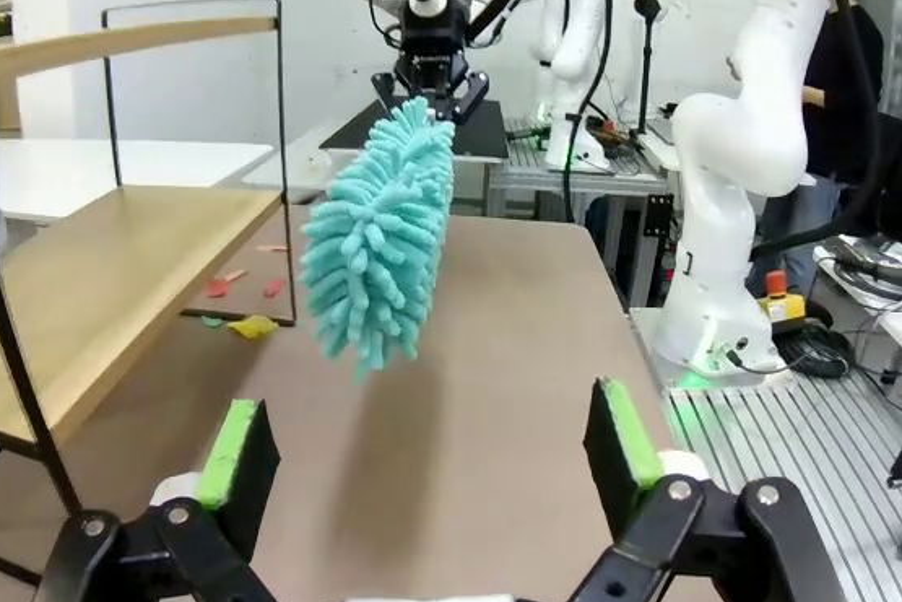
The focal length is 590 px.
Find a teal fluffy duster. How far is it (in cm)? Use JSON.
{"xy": [377, 231], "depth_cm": 27.4}
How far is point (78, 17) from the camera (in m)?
1.736
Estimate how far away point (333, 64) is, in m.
3.464
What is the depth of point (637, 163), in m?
1.901
